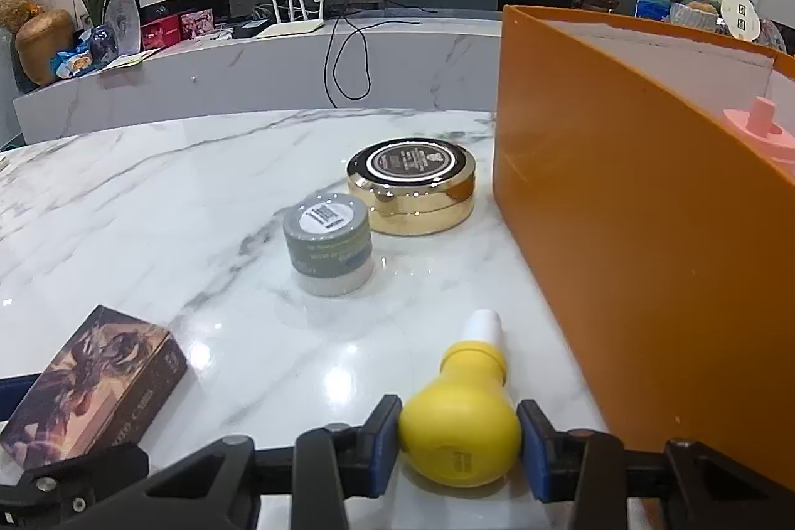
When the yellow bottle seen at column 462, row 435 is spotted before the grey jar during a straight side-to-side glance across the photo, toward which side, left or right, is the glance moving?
left
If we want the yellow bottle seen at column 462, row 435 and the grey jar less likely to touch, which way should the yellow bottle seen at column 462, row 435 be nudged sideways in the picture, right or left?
right
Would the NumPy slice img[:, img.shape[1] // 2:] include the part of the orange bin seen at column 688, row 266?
yes
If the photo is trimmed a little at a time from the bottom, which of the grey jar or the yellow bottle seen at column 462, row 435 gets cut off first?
the yellow bottle
